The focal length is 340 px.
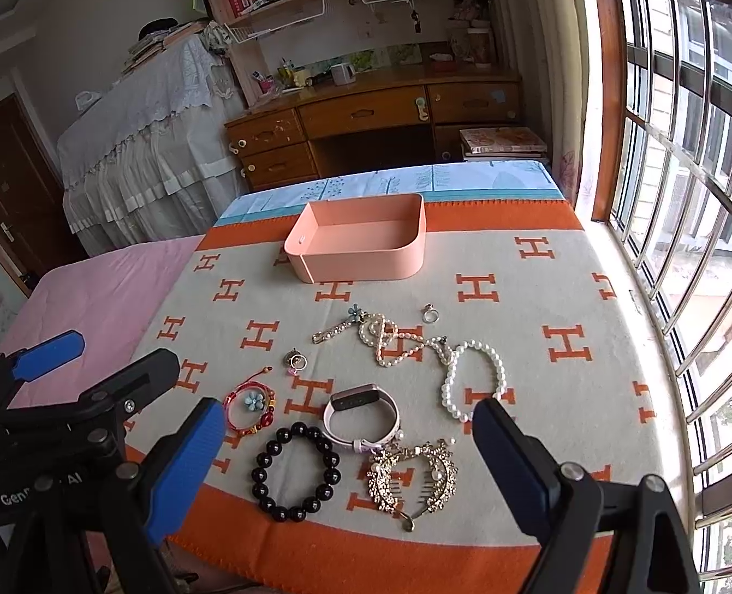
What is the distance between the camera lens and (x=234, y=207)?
0.683 meters

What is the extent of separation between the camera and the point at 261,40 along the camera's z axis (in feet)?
4.287

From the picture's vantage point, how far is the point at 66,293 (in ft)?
3.165

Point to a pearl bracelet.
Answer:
(473, 377)

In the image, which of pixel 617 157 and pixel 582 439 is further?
pixel 617 157

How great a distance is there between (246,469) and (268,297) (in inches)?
9.17

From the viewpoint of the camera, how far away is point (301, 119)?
3.803ft

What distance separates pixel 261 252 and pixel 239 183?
1.165m

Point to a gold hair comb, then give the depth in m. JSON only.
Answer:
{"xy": [415, 475], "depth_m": 0.243}

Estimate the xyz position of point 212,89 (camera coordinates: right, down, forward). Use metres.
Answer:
(-0.685, -0.963, 1.193)

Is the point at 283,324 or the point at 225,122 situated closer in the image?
the point at 283,324

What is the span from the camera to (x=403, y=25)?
1199 mm

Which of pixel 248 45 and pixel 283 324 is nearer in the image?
pixel 283 324

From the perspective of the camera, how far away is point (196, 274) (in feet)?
1.727

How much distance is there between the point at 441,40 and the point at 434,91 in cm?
56.9

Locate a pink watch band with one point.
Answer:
(361, 414)

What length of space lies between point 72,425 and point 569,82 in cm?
89.4

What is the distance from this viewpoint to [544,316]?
31.9cm

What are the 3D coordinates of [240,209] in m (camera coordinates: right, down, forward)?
(-0.268, -0.191, 0.665)

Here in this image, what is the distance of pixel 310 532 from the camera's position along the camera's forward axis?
22.3cm
